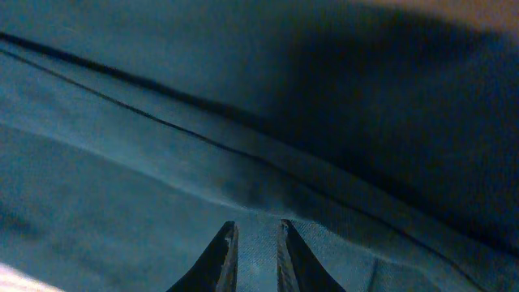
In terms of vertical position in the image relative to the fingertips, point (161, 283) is further down.
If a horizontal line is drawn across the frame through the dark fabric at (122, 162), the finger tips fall below it.
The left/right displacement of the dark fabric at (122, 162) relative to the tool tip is 7 centimetres left.
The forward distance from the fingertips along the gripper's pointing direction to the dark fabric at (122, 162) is 5 centimetres.
